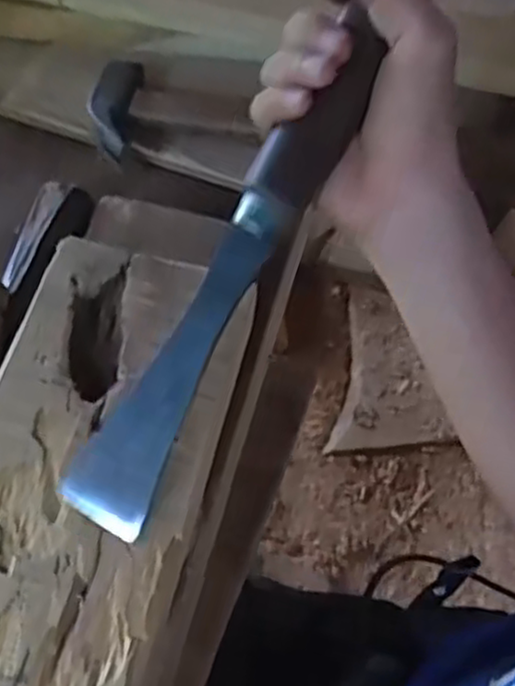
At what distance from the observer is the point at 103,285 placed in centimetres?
37.7

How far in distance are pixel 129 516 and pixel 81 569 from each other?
0.030 meters

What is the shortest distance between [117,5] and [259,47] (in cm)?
10.1

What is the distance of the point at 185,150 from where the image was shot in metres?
0.496

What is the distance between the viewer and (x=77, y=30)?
1.738 ft

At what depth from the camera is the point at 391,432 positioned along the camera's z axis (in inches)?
48.14

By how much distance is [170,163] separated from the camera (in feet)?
1.636

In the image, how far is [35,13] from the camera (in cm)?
52.9

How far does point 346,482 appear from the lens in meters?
1.195

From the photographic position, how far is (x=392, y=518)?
1174mm

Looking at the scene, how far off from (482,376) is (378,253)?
0.075 metres

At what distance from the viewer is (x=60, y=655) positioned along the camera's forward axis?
27.7 centimetres

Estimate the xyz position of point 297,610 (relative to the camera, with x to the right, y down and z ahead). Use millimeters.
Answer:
(28, 194, 515)

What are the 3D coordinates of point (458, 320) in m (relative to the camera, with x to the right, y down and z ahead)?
(0.087, -0.008, 0.334)

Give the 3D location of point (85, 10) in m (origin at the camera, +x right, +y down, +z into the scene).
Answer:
(-0.119, -0.224, 0.519)

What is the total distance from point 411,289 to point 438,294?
0.012 m

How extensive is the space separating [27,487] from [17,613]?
0.055 metres

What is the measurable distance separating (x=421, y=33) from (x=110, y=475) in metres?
0.210
